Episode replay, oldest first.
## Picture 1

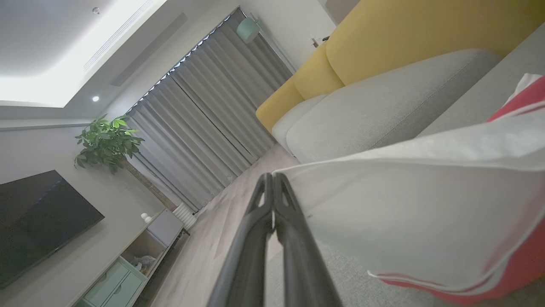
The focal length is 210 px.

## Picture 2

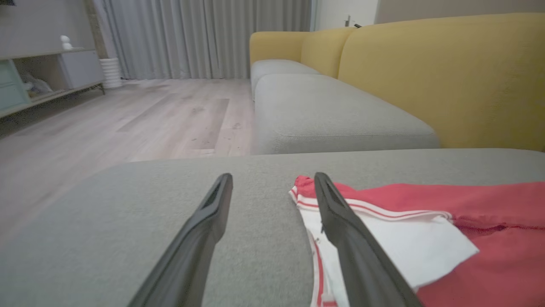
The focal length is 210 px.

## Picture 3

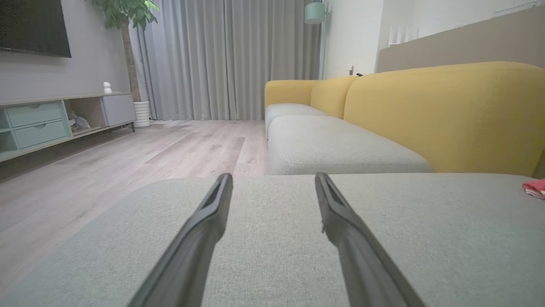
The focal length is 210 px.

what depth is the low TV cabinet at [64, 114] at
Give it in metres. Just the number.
1.64
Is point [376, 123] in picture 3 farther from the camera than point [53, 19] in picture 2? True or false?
False.
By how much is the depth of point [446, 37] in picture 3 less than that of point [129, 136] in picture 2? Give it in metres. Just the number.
0.29
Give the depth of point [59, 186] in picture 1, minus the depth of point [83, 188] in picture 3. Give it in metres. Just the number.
0.78
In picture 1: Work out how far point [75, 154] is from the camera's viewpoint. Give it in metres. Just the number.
2.51
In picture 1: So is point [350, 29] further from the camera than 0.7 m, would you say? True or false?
True.
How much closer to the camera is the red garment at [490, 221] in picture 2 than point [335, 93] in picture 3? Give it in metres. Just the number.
1.63
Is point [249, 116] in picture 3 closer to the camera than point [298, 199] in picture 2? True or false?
False.
